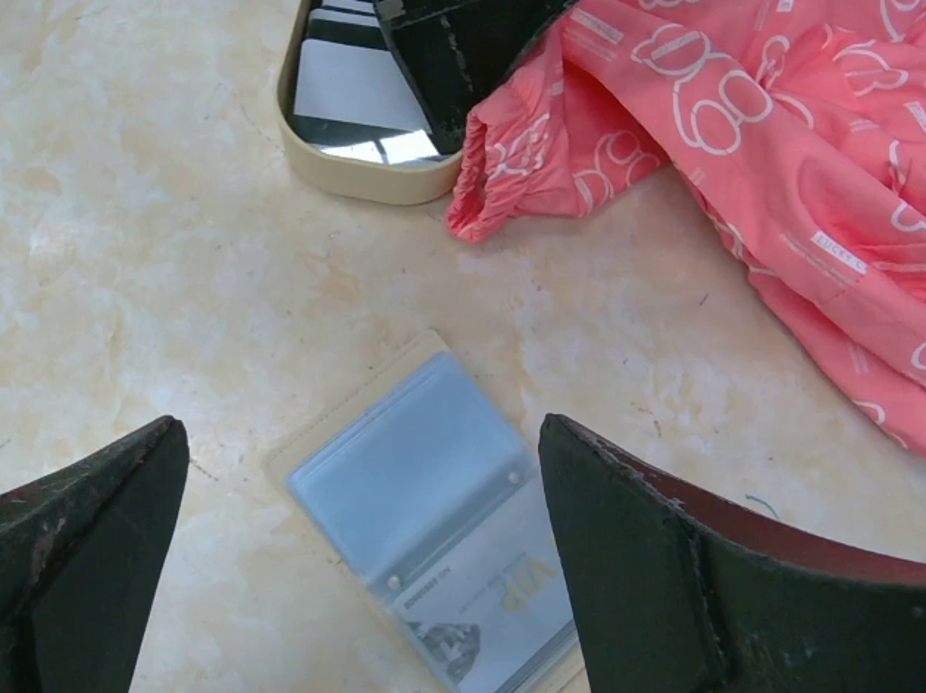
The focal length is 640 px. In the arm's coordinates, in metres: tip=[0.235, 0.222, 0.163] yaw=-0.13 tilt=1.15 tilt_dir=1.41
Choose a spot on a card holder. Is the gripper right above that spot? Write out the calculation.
Card holder: pixel (434, 502)
Going straight down, the gripper lands at: (349, 478)
Offset right in the picture ≈ 0.038 m
Offset up in the picture ≈ -0.010 m
Picture right, in the arm's axes = (cos(yaw), sin(yaw)) = (cos(-0.13), sin(-0.13)) = (0.992, -0.130)
Picture up, in the arm's axes = (-sin(yaw), cos(yaw)) = (0.130, 0.992)
Move = offset right · picture right + offset up · picture up = 0.038 · (0.992, -0.130) + (-0.010) · (0.130, 0.992) = (0.036, -0.015) m
Target = tip + move = (0.235, 0.222) + (0.036, -0.015) = (0.271, 0.207) m
Length of the move = √(0.036² + (-0.015)²) = 0.039 m
Lined up (within 0.02 m)? 0.039 ≥ 0.02, so no
